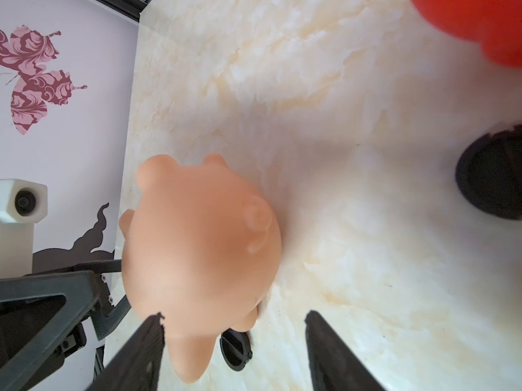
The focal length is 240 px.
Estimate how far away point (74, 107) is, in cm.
47.9
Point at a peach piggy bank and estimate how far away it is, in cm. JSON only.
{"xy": [202, 249], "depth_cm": 12.7}
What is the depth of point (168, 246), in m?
0.130
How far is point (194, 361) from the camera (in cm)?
14.2
